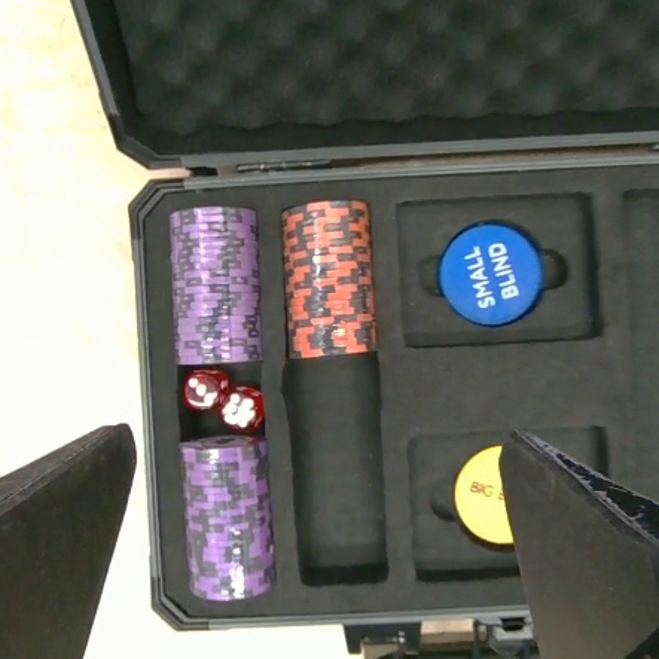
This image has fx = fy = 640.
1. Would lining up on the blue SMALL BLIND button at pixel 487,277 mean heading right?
Yes
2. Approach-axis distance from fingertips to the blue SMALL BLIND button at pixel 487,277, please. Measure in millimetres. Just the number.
146
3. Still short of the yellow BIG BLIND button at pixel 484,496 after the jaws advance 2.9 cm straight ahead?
Yes
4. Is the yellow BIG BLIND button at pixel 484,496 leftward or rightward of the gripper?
right
